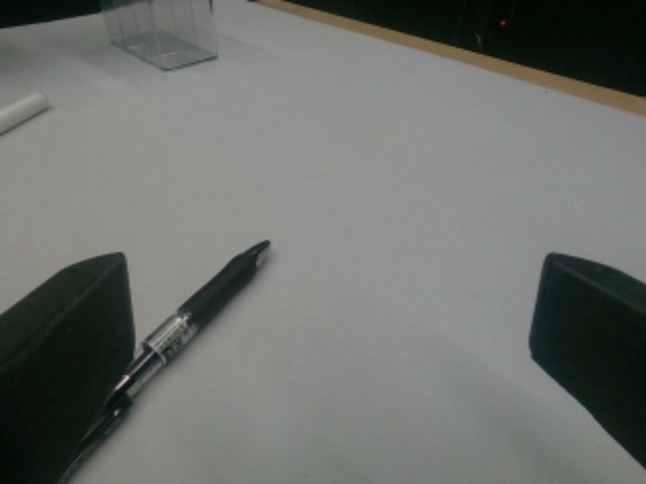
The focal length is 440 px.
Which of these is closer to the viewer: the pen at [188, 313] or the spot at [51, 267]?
the pen at [188, 313]

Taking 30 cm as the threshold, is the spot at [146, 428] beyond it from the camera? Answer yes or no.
no

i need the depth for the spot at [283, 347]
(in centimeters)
16.5 cm

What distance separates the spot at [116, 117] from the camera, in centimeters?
31.2 cm

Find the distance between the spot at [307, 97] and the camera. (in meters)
0.349 m

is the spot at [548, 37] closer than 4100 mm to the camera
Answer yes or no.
yes

